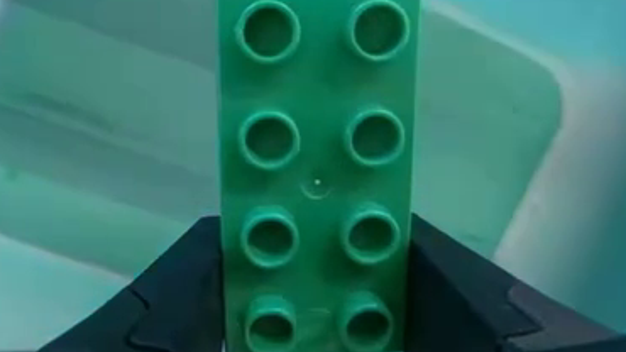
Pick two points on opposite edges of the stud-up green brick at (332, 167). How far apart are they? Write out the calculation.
Real size: about 3.0 cm
Endpoints: (220, 170), (410, 166)
Size in pixels = sqrt((410 - 220)^2 + (170 - 166)^2) = 190 px
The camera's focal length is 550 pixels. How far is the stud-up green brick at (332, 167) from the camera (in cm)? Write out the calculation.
Depth = focal length * real size / size in pixels = 550 * 3.0 / 190 = 8.7 cm
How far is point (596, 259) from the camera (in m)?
0.185
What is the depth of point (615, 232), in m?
0.183
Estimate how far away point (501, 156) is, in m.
0.178
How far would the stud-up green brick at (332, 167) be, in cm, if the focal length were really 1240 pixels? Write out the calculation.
Depth = focal length * real size / size in pixels = 1240 * 3.0 / 190 = 19.6 cm
